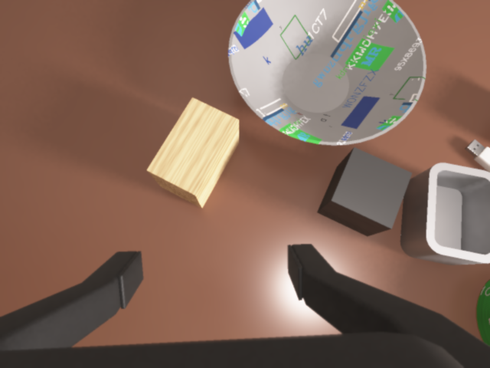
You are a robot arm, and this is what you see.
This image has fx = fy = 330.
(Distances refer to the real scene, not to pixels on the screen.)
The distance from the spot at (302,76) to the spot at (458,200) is 18.6 cm.
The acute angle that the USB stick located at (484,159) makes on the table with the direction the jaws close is 48°.
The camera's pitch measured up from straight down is 16°.
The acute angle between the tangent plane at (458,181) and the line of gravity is 0°.
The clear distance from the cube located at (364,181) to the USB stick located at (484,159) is 8.8 cm.
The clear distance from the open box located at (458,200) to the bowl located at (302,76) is 4.4 cm.
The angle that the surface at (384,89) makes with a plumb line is 48°.
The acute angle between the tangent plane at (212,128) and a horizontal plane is 0°.
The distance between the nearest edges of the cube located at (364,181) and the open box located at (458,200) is 1.7 cm.
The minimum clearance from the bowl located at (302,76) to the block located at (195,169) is 1.5 cm.
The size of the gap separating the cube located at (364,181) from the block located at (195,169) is 9.3 cm.
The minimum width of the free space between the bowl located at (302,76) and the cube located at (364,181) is 0.3 cm.
